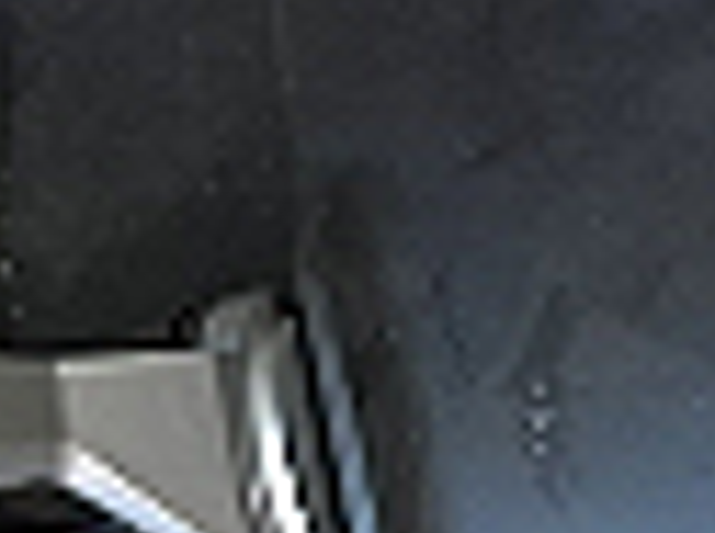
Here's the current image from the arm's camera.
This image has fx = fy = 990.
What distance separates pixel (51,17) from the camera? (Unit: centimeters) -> Roughly 56 centimeters.
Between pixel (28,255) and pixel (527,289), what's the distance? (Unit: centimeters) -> That's roughly 26 centimeters.
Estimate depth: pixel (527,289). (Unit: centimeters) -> Close to 41 centimeters.
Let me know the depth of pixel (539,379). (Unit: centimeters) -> Estimated at 40 centimeters.
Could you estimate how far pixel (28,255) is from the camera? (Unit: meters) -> Close to 0.51 meters.
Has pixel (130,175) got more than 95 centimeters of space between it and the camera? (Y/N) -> N
